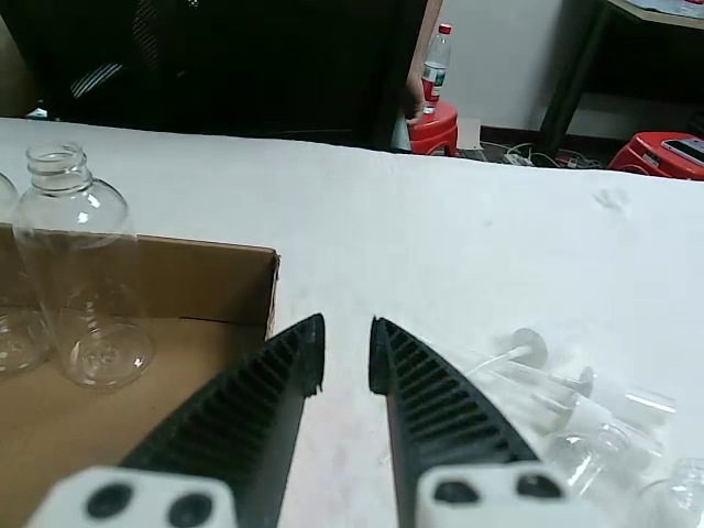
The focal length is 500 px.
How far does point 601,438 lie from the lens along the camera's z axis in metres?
0.266

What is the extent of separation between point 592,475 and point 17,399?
0.299 metres

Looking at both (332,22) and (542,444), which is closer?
(542,444)

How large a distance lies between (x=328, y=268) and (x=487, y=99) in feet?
5.260

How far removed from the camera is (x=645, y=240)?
41.6cm

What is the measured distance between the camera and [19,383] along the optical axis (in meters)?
0.273

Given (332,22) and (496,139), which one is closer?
(332,22)

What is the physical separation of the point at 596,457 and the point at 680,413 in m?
0.069

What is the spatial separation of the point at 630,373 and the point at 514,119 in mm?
1674

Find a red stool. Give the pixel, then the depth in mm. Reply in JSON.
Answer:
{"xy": [431, 125], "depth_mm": 1323}

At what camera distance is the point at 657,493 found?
24.7 centimetres

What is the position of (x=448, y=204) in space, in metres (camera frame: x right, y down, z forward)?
(0.088, -0.047, 0.438)

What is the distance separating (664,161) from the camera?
4.450 ft

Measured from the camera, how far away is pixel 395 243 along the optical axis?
0.390 m

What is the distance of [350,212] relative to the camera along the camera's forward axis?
1.378 ft

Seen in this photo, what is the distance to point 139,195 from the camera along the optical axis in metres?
0.420

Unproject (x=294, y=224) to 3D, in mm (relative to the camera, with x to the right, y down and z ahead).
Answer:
(-43, -26, 401)

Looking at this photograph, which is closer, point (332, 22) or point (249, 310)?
point (249, 310)
